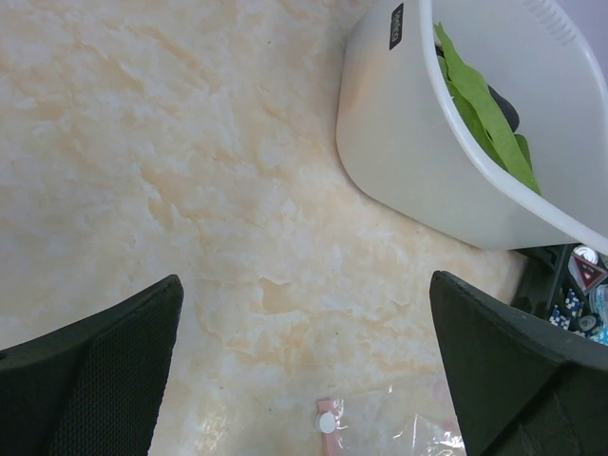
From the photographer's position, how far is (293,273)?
356mm

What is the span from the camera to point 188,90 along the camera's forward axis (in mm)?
338

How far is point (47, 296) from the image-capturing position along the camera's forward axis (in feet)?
0.82

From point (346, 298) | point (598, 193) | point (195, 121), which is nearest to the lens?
point (195, 121)

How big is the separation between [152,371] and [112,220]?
7.50 inches

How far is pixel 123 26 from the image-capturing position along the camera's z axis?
318 millimetres

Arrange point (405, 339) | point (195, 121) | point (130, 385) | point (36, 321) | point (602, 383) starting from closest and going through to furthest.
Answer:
point (602, 383) → point (130, 385) → point (36, 321) → point (195, 121) → point (405, 339)

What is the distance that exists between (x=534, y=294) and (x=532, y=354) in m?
0.51

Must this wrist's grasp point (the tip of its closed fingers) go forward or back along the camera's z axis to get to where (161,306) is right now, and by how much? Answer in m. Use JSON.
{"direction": "back", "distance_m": 0.024}

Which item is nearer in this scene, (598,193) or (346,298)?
(346,298)

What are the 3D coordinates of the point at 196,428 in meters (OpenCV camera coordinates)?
(-0.074, 0.138, 0.282)

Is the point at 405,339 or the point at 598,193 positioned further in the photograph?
the point at 598,193

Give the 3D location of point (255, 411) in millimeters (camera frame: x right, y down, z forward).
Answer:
(-37, 138, 308)

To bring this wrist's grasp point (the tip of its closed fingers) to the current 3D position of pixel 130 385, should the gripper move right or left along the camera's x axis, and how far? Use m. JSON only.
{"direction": "left", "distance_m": 0.046}

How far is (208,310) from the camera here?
30.5 centimetres

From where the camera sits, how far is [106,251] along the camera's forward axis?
27.5 centimetres

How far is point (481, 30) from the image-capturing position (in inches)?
19.06

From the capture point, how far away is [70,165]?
0.27 metres

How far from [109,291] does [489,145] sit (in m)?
0.39

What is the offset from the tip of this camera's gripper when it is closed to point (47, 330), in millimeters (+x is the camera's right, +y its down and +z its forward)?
(-156, 42, 98)

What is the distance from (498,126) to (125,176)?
384 mm

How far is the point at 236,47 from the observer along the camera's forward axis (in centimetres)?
37.5

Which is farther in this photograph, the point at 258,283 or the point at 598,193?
the point at 598,193

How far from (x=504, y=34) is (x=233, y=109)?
0.35m

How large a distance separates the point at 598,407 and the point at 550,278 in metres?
0.54

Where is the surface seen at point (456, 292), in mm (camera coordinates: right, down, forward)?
(46, 19, 122)

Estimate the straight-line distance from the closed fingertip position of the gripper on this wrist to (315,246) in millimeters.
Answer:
227
